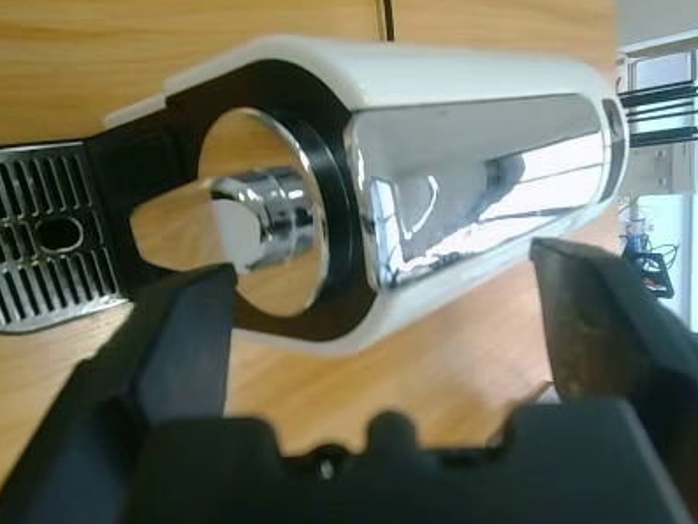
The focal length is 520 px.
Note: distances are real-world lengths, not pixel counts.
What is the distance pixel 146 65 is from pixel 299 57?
0.664ft

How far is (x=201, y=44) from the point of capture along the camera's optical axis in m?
0.339

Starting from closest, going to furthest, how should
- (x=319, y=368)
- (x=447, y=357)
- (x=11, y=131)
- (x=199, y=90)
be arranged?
(x=199, y=90) → (x=11, y=131) → (x=319, y=368) → (x=447, y=357)

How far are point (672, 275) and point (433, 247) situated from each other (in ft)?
9.378

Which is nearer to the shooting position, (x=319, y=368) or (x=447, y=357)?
(x=319, y=368)

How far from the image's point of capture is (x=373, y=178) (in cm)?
14.3

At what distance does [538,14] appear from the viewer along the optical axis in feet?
2.202

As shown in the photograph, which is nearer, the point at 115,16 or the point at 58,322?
the point at 58,322

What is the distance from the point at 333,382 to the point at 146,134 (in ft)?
0.884

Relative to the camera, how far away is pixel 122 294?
279 millimetres

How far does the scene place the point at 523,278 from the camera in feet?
2.223

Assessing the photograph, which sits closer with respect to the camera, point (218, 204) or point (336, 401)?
point (218, 204)

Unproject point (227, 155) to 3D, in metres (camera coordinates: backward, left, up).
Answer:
(-0.169, 0.038, 0.033)

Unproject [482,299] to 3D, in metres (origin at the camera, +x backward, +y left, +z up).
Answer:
(-0.604, -0.157, -0.044)

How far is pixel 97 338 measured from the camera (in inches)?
11.61

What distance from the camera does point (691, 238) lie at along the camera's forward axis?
8.043 ft

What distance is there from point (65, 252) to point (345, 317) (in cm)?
16.7

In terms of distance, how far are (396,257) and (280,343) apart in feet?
0.221

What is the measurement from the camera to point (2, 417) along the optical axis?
10.38 inches

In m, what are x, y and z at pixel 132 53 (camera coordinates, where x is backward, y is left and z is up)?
(-0.308, 0.122, 0.117)

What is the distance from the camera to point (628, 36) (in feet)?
7.339

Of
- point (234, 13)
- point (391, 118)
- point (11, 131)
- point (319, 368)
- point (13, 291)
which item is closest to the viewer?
point (391, 118)

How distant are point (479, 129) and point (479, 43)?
451mm
